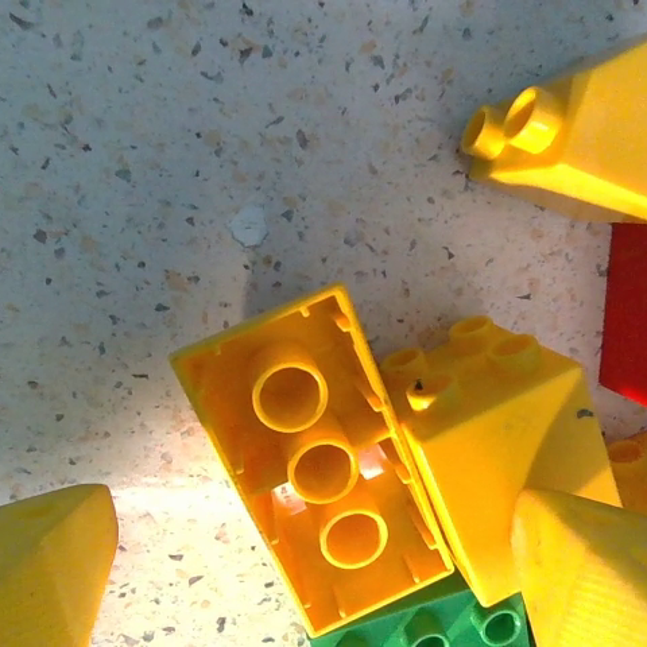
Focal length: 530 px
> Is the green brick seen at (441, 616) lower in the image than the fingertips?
Yes.
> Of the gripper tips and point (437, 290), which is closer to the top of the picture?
Point (437, 290) is nearer the top of the picture than the gripper tips.
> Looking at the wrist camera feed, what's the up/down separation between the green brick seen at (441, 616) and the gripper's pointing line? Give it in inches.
A correction of 1.3 inches down.
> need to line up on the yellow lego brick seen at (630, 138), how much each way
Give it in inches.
Jog 1.9 inches to the right and 2.4 inches up.
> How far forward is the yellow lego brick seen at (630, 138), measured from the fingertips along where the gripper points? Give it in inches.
About 0.7 inches, forward only.
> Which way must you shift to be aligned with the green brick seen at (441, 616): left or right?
Hmm, right.
